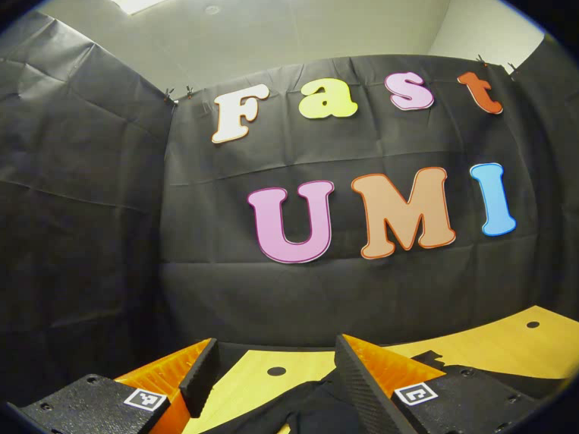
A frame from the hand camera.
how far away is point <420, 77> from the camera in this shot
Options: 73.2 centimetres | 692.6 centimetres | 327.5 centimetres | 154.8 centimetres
73.2 centimetres
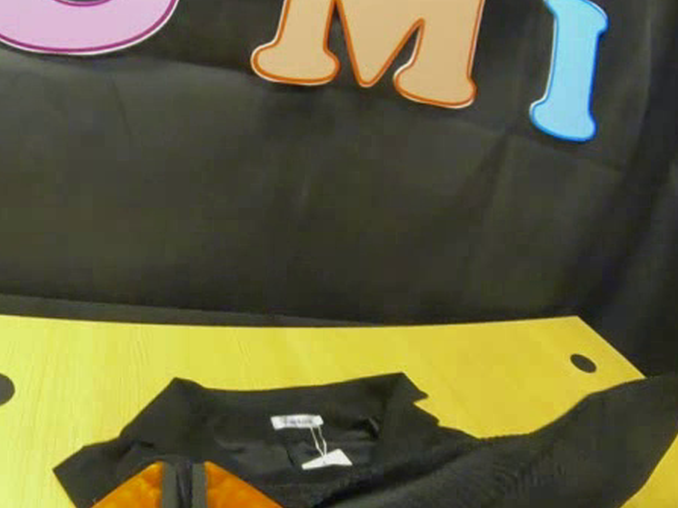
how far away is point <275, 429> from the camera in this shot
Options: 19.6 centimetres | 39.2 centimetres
39.2 centimetres
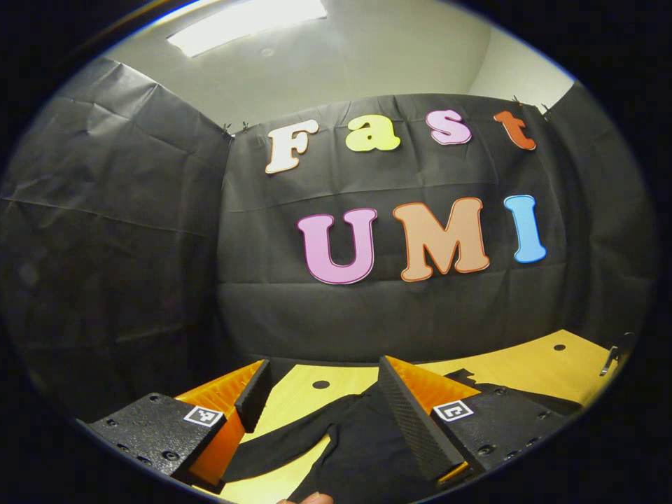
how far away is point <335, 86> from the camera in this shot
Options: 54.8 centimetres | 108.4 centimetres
108.4 centimetres
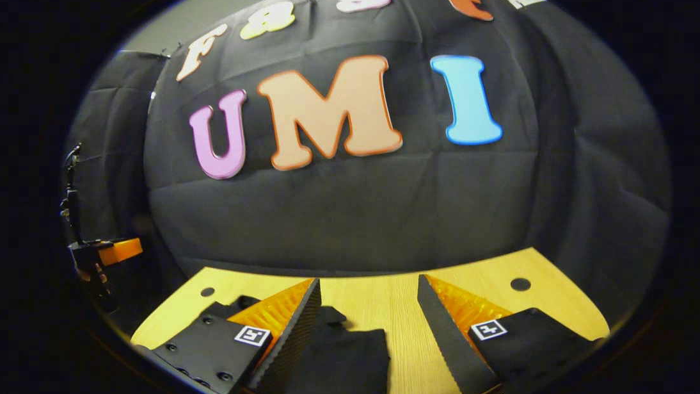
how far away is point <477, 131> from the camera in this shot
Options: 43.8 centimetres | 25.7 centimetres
43.8 centimetres
